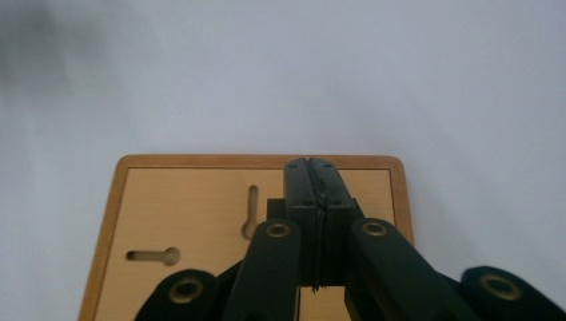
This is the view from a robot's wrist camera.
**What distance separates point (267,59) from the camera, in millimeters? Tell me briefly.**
From the lens, point (267,59) is about 223mm away.

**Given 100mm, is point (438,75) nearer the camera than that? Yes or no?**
no

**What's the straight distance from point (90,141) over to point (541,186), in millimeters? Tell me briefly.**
Point (541,186) lies at a distance from point (90,141) of about 302mm.

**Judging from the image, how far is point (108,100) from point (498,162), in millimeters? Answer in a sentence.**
The actual distance between point (108,100) and point (498,162) is close to 276mm.

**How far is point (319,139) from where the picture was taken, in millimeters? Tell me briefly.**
The distance from the camera to point (319,139) is 198mm.

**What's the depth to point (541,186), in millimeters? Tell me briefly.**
From the viewpoint of this photo, point (541,186) is 183mm away.

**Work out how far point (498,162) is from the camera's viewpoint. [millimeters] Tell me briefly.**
The picture puts point (498,162) at a depth of 189mm.

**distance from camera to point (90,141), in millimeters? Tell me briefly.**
The z-distance from the camera to point (90,141) is 204mm.

